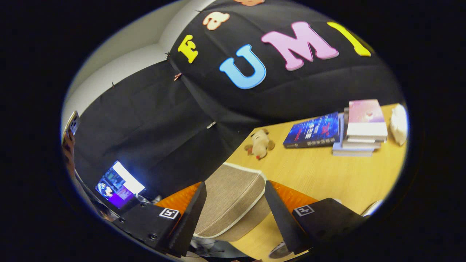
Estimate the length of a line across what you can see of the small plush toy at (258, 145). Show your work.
True size ≈ 14.4 cm
Endpoints: (247, 152), (269, 139)
Size in pixels = √((269 − 247)² + (152 − 139)²) = 26 px
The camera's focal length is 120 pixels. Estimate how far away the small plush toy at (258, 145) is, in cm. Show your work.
Depth = focal length × true size / size in pixels = 120 × 14.4 / 26 = 66.5 cm
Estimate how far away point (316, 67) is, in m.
0.419
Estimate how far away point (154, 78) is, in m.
0.978
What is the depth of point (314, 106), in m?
0.597
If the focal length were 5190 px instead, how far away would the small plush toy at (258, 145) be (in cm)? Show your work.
Depth = focal length × true size / size in pixels = 5190 × 14.4 / 26 = 2874.5 cm
